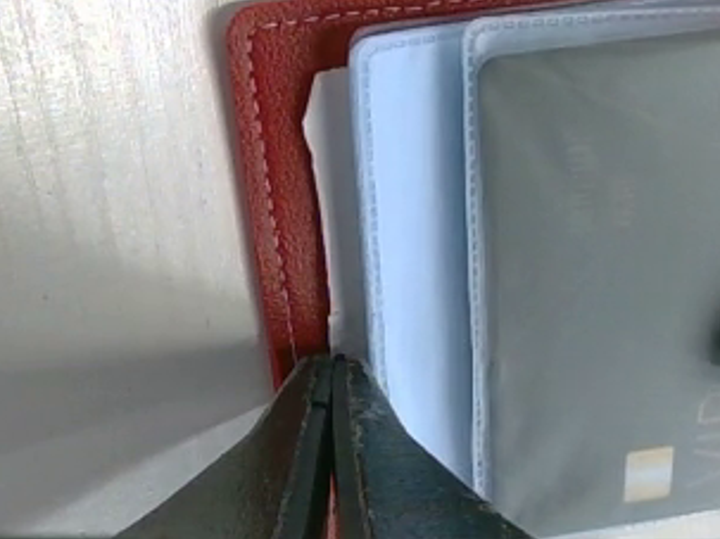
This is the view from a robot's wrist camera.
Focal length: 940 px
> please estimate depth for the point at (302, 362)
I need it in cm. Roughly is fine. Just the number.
14
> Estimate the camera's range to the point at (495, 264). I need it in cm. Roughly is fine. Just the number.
14
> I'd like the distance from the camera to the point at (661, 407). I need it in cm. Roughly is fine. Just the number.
16
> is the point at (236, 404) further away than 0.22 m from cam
no
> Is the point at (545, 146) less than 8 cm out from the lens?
no
